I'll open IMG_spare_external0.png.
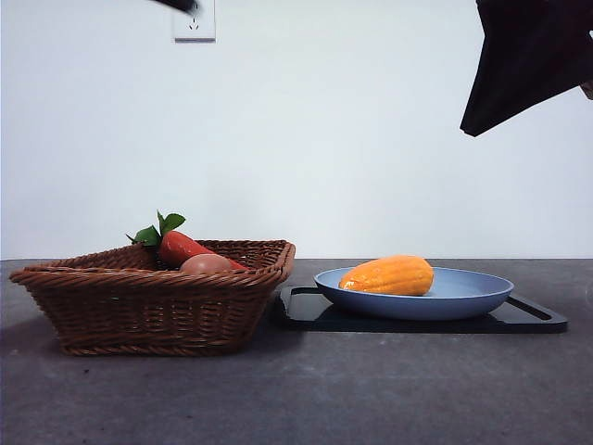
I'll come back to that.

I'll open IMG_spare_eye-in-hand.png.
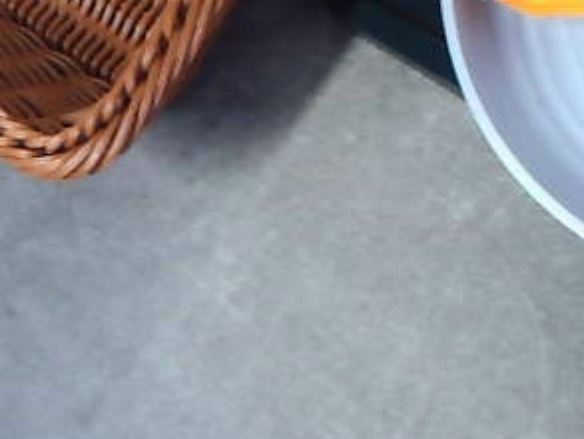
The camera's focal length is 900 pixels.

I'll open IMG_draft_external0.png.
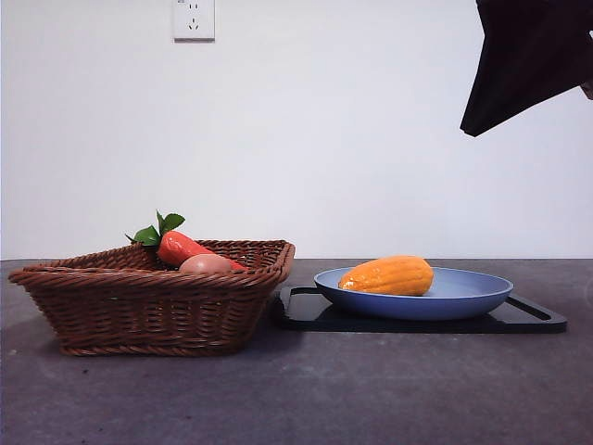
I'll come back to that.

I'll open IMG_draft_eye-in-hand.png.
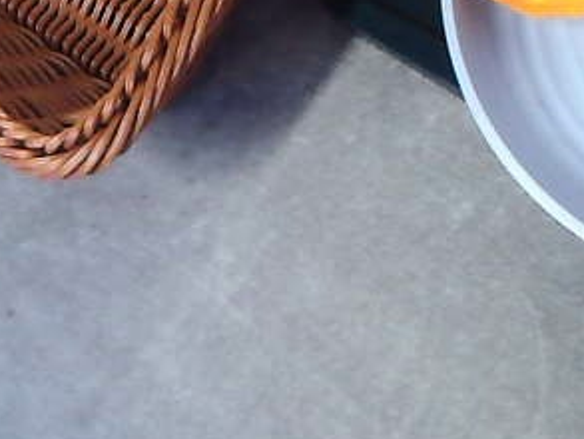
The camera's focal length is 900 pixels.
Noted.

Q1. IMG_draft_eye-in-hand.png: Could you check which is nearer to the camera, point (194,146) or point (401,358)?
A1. point (401,358)

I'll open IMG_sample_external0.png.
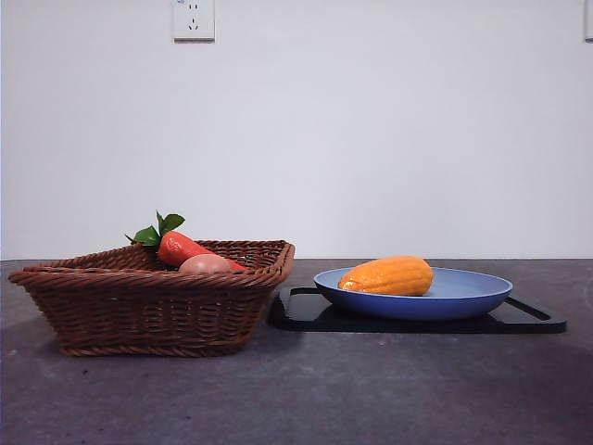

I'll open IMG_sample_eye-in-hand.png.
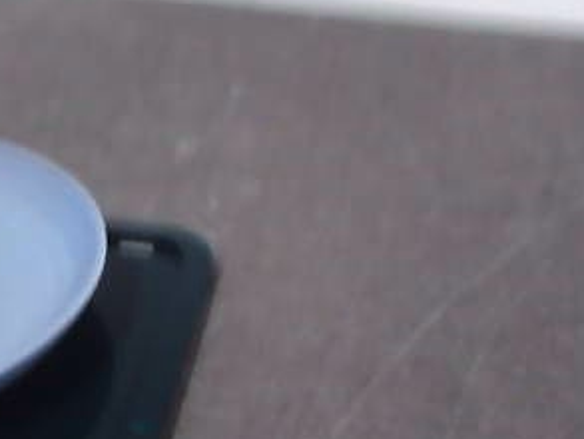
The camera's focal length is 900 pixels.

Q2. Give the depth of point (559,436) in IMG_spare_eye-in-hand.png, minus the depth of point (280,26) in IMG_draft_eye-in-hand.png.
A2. -2.3 in

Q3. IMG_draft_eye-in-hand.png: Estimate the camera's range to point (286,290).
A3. 11.8 in

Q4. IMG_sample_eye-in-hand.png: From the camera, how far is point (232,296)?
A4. 14.4 in

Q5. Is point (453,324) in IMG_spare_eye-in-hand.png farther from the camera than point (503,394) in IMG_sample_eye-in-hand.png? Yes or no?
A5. no

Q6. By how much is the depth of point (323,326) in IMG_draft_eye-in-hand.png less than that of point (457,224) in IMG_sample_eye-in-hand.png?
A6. 5.4 in

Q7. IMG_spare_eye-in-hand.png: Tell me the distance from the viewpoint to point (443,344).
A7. 10.9 in

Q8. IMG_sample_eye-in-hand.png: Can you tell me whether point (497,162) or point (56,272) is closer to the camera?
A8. point (56,272)

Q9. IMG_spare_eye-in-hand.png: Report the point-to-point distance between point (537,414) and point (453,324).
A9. 1.4 in

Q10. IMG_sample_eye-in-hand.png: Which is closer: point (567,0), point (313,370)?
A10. point (313,370)

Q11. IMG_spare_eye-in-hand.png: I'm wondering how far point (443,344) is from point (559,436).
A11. 1.7 in

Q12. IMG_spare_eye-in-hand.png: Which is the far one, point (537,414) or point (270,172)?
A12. point (270,172)

